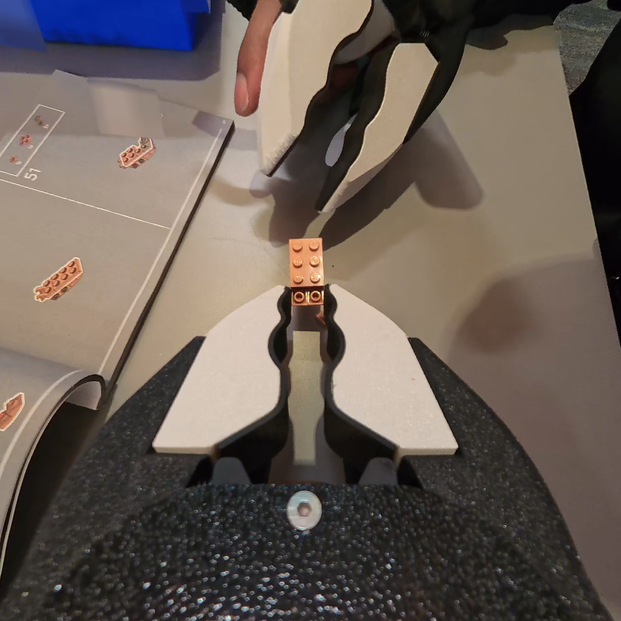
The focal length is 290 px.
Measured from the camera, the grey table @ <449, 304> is 0.18m away.
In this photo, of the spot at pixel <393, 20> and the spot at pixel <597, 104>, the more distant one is the spot at pixel <597, 104>.
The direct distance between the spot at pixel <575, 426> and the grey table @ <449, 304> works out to 0.09m.
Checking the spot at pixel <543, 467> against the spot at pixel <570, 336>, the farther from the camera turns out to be the spot at pixel <570, 336>.
